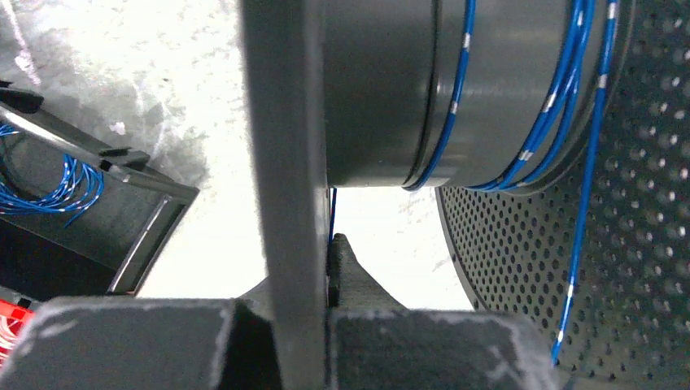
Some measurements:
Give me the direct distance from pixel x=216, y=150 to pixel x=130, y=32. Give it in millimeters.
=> about 117 mm
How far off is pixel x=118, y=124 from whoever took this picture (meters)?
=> about 0.300 m
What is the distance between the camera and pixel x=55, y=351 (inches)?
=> about 1.2 in
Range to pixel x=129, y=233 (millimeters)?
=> about 317 mm
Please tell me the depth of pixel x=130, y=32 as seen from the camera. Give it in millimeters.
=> about 289 mm
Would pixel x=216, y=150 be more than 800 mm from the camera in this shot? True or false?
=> false
